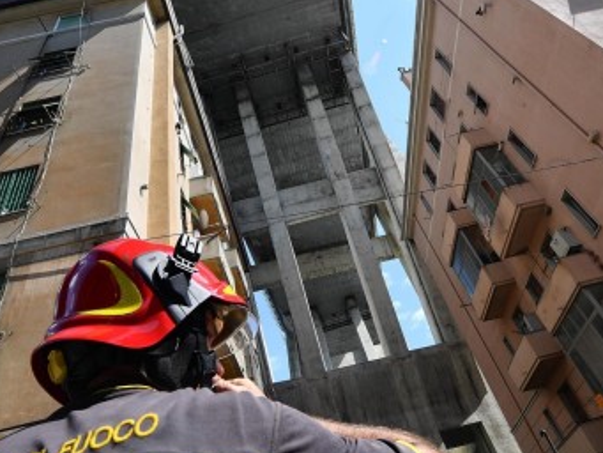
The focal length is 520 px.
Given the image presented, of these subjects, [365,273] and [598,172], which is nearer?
[598,172]

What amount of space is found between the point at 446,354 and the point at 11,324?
14056 mm

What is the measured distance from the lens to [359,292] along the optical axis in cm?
3261

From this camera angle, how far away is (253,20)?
26.1 meters

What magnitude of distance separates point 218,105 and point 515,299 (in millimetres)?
19863

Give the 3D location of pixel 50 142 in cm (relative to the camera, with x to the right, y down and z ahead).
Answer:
(-521, -174, 1070)

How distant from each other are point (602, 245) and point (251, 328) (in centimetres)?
1263

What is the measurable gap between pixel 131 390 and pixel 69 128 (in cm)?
1053

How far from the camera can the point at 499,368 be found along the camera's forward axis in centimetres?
1795

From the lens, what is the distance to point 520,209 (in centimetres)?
1456

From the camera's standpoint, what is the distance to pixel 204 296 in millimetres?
2077

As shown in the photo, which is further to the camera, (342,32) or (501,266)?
(342,32)

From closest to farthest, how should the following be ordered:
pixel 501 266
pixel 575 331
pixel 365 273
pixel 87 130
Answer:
pixel 87 130, pixel 575 331, pixel 501 266, pixel 365 273

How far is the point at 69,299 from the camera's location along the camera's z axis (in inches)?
84.6

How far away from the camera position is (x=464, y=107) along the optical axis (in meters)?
18.5

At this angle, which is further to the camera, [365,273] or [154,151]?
[365,273]

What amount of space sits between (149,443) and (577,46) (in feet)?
45.6

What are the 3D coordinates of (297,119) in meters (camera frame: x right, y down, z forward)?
(-0.22, -6.26, 30.50)

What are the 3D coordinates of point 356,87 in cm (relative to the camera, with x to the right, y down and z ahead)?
(279, -709, 2667)

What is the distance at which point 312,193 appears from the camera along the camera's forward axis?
24373mm

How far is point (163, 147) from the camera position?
11654 mm

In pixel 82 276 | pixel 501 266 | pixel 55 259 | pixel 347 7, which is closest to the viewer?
pixel 82 276

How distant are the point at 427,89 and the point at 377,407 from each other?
42.0 feet
